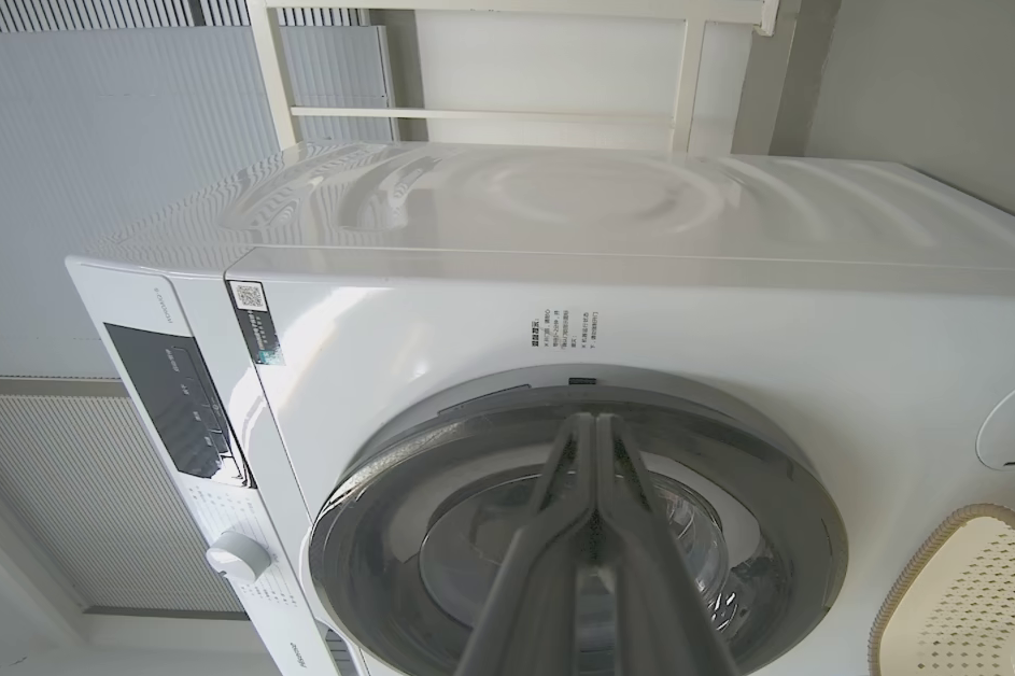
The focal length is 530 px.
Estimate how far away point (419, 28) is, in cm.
93.9
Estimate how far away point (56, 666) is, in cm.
161.2
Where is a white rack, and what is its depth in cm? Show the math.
Location: (696, 9)
Endpoints: (257, 54), (701, 54)
Size in the image = 701 − 257 = 444 px
Actual size ≈ 76.8 cm
Distance from the camera = focal length × actual size ÷ size in the image = 530 × 76.8 ÷ 444 = 91.7 cm
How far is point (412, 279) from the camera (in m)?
0.33
